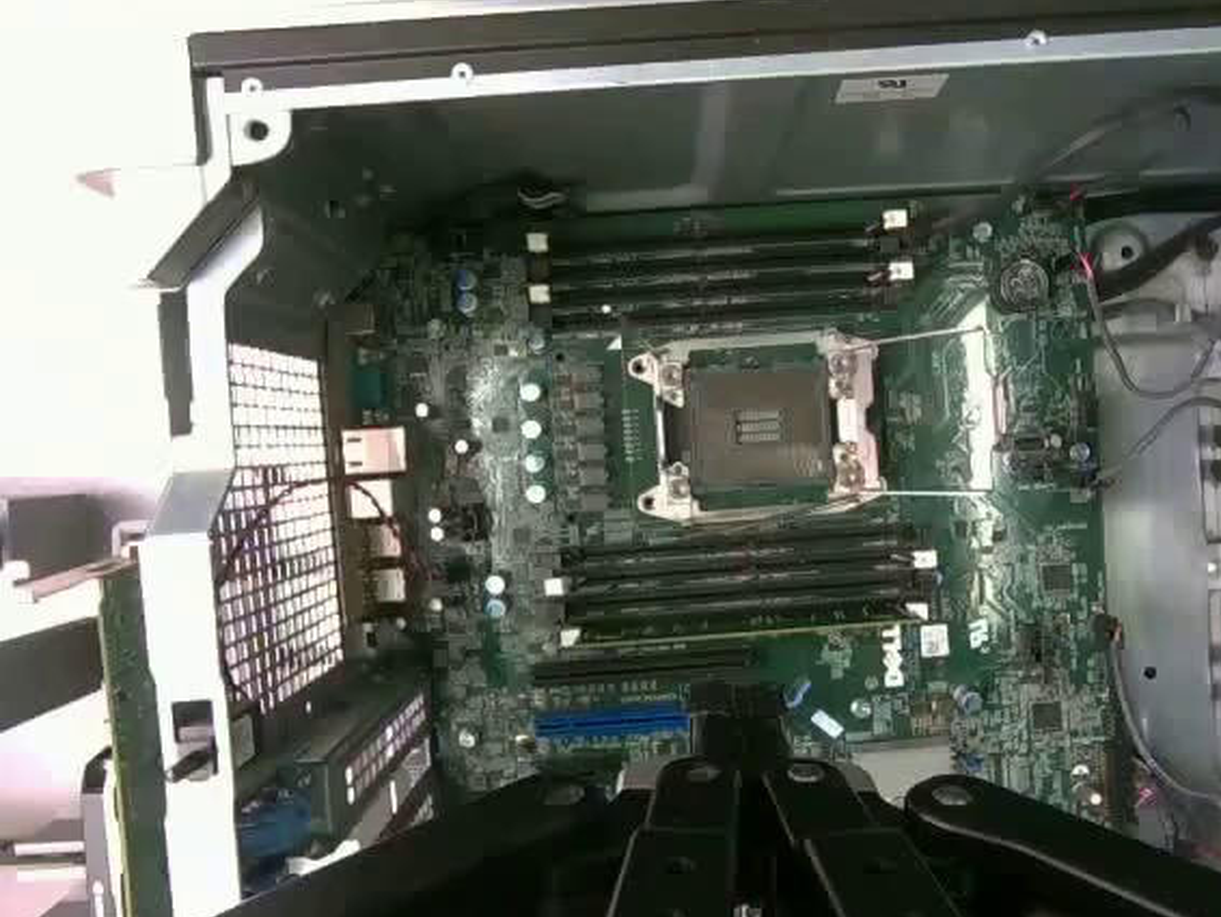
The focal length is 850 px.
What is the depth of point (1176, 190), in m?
0.361
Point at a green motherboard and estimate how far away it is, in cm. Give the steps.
Pixel: (779, 443)
Endpoints: (413, 538), (1098, 505)
Size in the image = √((1098 − 413)² + (538 − 505)²) = 686 px
Physical size ≈ 28.7 cm
Depth = focal length × physical size ÷ size in the image = 850 × 28.7 ÷ 686 = 35.6 cm
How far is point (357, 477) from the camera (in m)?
0.323
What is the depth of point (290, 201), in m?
0.232
